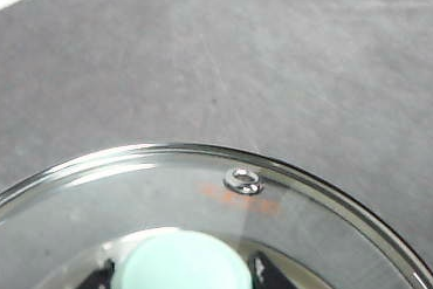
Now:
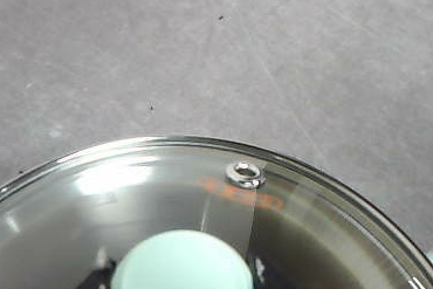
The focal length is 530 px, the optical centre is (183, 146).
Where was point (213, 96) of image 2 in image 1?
hidden
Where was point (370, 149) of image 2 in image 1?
hidden
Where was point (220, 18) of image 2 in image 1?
[213, 101]
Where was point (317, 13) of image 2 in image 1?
[298, 95]
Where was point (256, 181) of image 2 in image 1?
moved
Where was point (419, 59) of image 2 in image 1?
[389, 134]
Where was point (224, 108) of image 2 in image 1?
hidden
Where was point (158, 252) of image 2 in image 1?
moved
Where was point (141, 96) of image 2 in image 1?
hidden
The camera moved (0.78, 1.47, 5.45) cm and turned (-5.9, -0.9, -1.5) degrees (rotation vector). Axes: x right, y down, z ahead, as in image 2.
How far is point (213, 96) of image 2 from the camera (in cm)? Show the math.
Same point in image 1: hidden, so can't triangulate
Estimated depth ≈ 40.4 cm
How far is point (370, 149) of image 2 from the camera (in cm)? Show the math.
Same point in image 1: hidden, so can't triangulate
Estimated depth ≈ 38.1 cm
